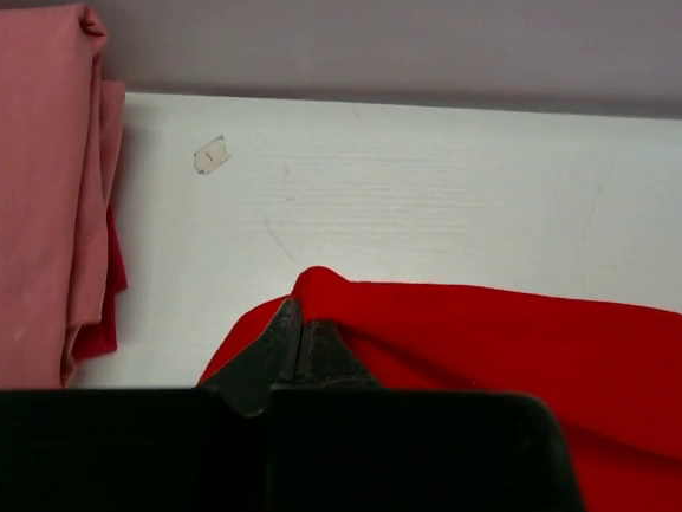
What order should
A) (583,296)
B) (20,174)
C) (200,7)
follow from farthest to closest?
(583,296), (200,7), (20,174)

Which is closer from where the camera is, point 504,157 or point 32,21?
point 32,21

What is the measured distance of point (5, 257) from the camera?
0.221m

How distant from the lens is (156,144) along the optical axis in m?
0.339

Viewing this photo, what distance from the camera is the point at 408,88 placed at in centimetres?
34.1

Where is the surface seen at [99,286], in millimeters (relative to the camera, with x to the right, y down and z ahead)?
(-134, 17, 252)

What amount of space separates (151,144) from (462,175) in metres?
0.228

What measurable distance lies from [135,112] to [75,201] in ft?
0.441

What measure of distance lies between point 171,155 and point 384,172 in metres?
0.156

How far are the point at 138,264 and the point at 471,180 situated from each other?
0.784 ft

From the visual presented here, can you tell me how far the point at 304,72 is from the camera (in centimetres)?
32.9

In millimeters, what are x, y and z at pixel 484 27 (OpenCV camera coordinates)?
(87, -138, 283)

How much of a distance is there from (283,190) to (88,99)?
133mm

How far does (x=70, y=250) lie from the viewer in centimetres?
23.5

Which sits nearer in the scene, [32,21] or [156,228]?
[32,21]

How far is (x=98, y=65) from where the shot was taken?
26.1 cm

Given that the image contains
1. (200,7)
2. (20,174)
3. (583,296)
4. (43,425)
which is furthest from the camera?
(583,296)

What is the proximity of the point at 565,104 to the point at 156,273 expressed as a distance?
320 millimetres

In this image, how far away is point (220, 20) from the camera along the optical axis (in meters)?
0.285

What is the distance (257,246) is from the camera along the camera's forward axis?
317 millimetres

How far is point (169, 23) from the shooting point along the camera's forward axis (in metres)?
0.288

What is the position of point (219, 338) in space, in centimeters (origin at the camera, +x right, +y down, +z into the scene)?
(-7.9, 5.4, 29.8)

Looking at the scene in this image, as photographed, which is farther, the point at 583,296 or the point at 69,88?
the point at 583,296
